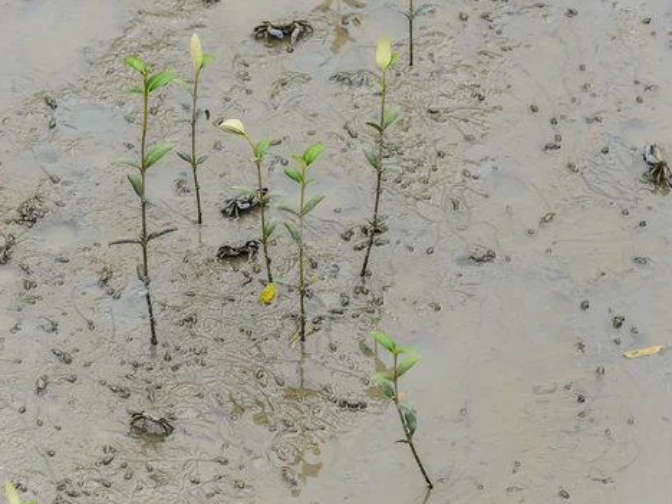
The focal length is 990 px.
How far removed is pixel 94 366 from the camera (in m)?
4.74

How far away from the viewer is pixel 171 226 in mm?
5352

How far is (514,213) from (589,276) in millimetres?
549

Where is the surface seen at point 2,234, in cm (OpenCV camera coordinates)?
(-177, -9, 524)

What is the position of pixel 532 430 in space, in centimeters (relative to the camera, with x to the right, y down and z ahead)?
(91, 82, 461)

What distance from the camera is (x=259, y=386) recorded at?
471 centimetres

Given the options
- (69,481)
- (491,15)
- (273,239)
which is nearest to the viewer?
(69,481)

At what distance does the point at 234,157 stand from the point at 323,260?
92cm

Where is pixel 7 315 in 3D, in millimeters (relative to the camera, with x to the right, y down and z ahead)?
(-1634, 315, 4912)

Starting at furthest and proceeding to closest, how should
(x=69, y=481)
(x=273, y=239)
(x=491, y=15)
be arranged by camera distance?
(x=491, y=15) > (x=273, y=239) > (x=69, y=481)

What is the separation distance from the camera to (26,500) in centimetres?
425

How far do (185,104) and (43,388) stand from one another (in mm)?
2075

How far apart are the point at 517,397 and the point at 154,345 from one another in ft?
5.79

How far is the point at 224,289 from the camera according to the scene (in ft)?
16.7

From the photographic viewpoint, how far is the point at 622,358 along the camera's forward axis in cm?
490

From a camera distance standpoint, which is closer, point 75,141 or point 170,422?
point 170,422

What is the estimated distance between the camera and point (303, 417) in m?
4.59

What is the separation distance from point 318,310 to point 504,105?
1.92m

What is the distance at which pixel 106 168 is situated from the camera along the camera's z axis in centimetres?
560

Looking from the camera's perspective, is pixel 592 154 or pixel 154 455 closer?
pixel 154 455

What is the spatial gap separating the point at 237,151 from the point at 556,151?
1.85m

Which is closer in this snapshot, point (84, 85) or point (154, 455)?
point (154, 455)

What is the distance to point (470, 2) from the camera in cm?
667
